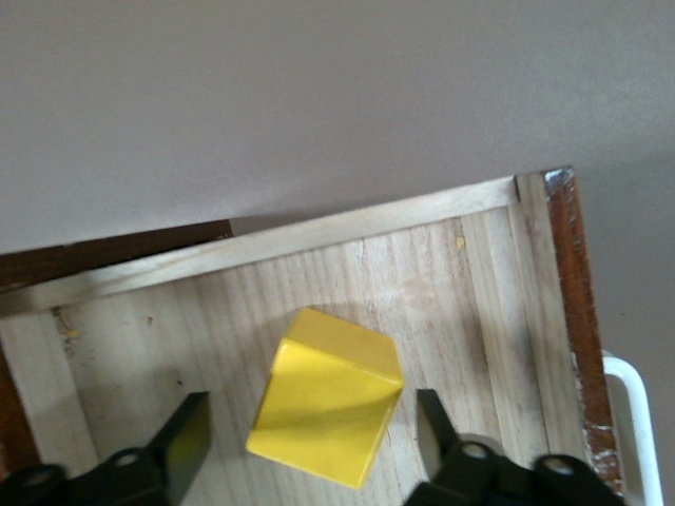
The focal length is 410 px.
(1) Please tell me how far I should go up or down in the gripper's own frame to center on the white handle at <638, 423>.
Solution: 0.010 m down.
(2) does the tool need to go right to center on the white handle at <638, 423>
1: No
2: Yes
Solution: 2
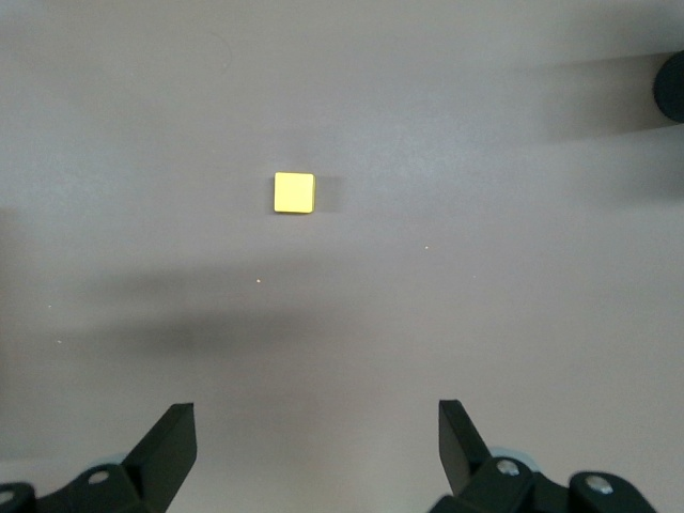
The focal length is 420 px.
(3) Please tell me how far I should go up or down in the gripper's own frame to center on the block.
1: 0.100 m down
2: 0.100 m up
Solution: 2
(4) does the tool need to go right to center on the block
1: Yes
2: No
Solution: 2
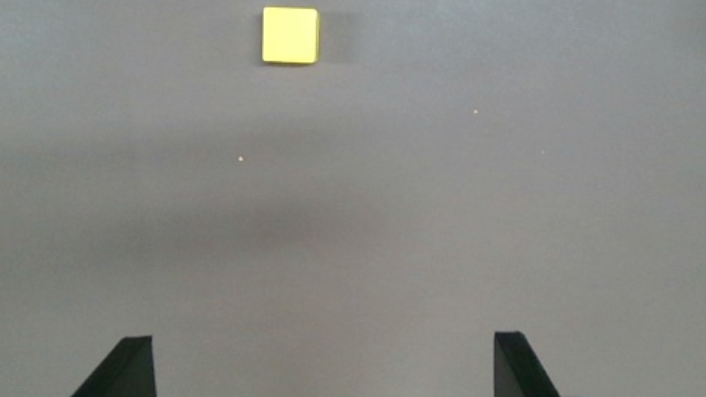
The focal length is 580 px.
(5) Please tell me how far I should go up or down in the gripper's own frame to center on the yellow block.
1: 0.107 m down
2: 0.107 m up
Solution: 2
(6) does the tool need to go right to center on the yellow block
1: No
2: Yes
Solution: 1
